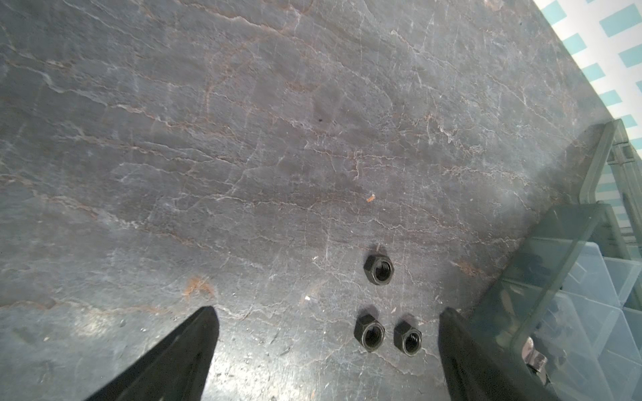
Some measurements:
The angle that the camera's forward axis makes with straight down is 20 deg.
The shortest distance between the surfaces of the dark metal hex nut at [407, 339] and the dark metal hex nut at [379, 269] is 0.043 m.
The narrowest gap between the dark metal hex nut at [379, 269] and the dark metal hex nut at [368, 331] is 0.025 m.
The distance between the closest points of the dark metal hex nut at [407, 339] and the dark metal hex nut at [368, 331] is 0.019 m.
